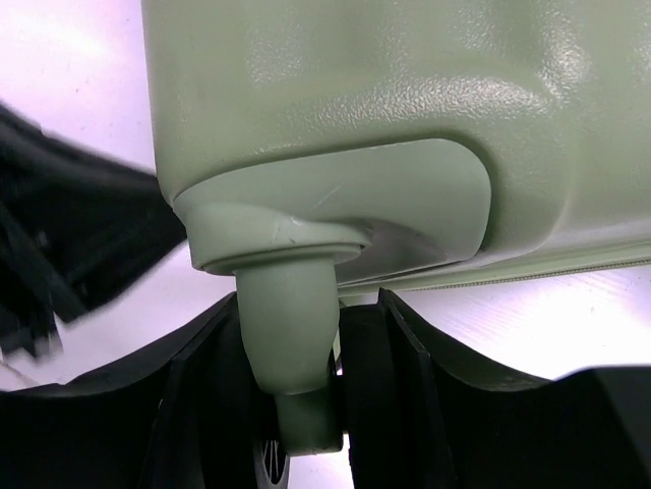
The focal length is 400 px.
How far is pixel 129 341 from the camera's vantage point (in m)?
0.335

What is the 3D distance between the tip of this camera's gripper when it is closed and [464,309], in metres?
0.194

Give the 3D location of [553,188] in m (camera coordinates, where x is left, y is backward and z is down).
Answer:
(-0.051, -0.091, -0.013)

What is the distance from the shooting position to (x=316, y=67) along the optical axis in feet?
0.269

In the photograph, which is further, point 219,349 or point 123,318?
point 123,318

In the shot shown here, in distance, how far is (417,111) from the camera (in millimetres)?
80

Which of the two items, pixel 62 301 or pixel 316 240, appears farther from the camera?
pixel 62 301

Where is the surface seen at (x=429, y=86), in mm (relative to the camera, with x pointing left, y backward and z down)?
(-20, -80, -32)

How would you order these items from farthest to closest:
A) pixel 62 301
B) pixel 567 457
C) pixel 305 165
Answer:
pixel 62 301 > pixel 305 165 > pixel 567 457

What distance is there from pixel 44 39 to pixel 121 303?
0.871 ft

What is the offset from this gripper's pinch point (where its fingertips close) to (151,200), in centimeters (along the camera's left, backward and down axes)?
(6.9, -2.0, -3.9)

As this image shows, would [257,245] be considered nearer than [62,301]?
Yes

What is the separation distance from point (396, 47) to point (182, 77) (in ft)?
0.148

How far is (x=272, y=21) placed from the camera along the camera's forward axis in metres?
0.083

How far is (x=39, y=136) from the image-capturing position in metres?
0.137

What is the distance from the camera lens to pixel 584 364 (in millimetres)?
293

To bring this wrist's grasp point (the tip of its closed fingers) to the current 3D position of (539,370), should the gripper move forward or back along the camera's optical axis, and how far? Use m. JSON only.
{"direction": "forward", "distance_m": 0.147}

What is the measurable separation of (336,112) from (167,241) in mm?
119

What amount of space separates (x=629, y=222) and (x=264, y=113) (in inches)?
3.90

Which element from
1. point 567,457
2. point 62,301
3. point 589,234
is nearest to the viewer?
point 567,457

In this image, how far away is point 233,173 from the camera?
0.271ft

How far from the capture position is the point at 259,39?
8.3cm

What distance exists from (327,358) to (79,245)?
4.44 inches

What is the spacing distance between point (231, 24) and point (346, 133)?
1.34 inches

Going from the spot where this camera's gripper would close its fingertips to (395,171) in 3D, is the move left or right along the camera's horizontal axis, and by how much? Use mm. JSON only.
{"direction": "right", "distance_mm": 19}

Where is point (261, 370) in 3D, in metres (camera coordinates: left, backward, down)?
(0.015, -0.090, 0.028)

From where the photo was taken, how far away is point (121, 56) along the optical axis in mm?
366
